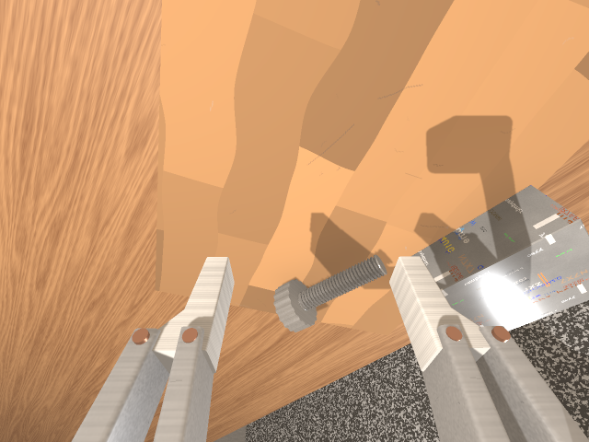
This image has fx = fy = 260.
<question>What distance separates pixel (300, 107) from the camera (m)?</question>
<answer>about 0.174 m</answer>
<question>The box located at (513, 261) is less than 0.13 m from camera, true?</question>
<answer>no</answer>
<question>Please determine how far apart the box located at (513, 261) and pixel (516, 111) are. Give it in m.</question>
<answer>about 0.107 m</answer>
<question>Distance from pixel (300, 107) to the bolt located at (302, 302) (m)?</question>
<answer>about 0.174 m</answer>
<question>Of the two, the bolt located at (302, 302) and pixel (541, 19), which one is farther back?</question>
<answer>the bolt located at (302, 302)</answer>
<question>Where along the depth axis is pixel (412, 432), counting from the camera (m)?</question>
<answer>about 0.590 m</answer>
